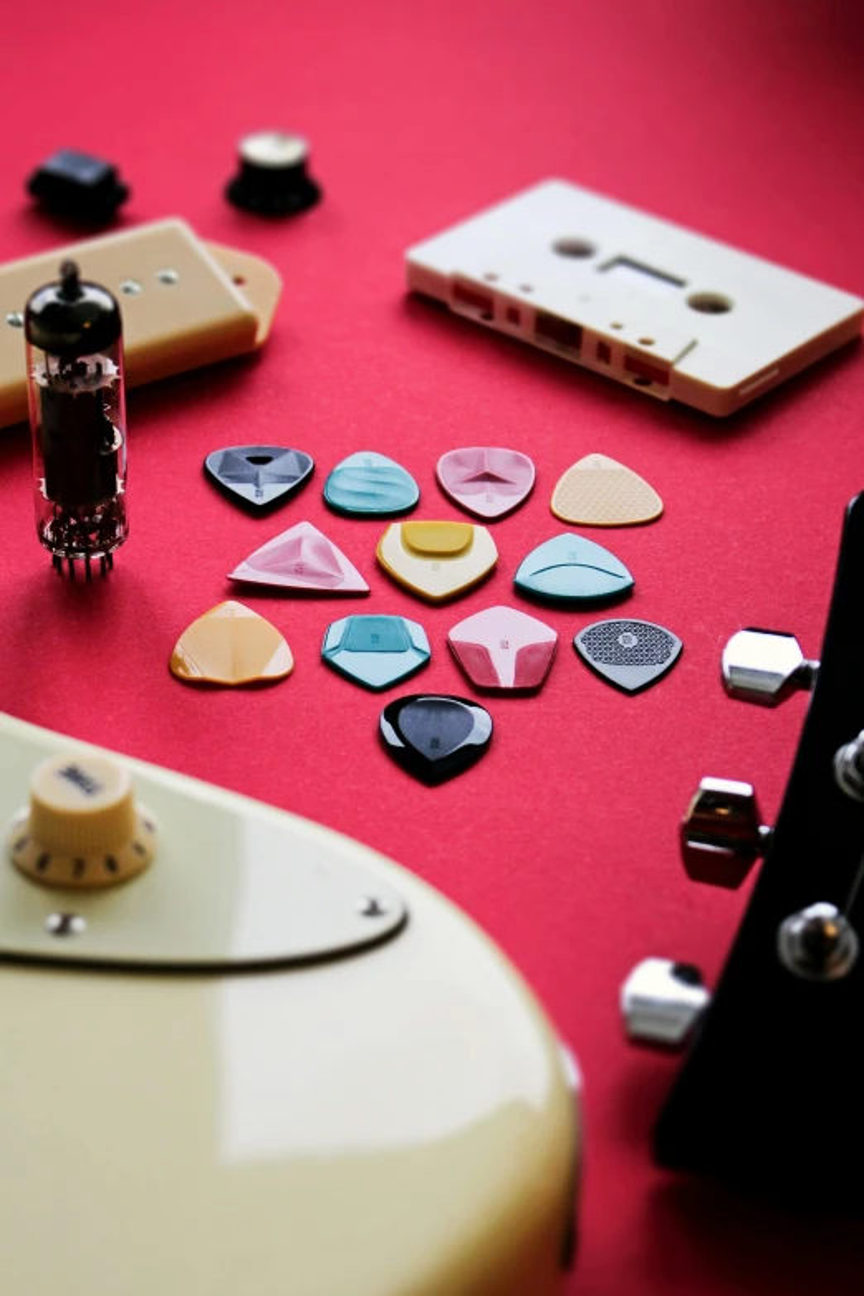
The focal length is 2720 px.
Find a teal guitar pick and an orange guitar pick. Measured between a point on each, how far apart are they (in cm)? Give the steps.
Teal guitar pick: at (573, 571), depth ≈ 55.7 cm
Orange guitar pick: at (230, 648), depth ≈ 53.5 cm
Gap in the image plane ≈ 7.0 cm
Depth gap = 55.7 − 53.5 = 2.2 cm
Straight-line distance = √(gap in the image plane² + depth gap²) = √(7.0² + 2.2²) = 7.3 cm
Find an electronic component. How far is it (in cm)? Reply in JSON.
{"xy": [78, 421], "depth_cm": 53.8}
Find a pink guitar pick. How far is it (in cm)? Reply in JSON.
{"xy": [302, 563], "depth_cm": 55.7}
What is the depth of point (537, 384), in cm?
62.6
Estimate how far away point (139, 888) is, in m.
0.454
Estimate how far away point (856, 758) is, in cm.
45.2
